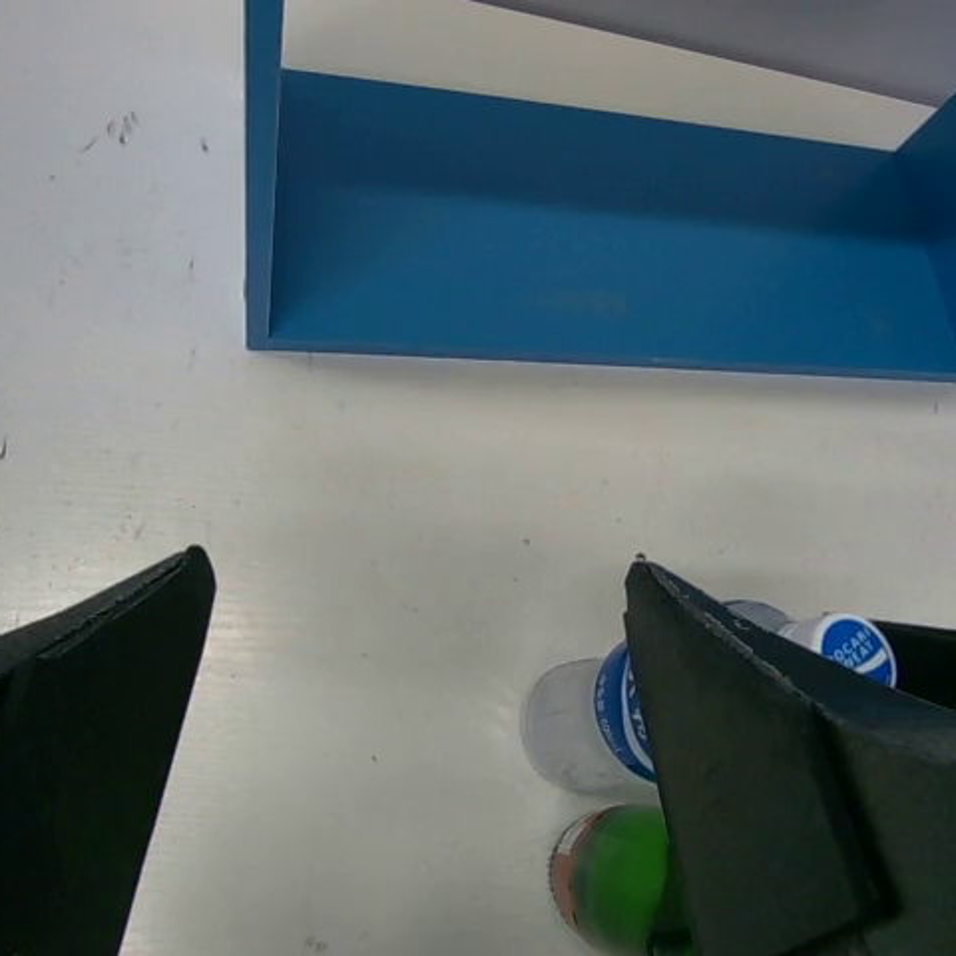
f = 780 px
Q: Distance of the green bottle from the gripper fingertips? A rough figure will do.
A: 9 in
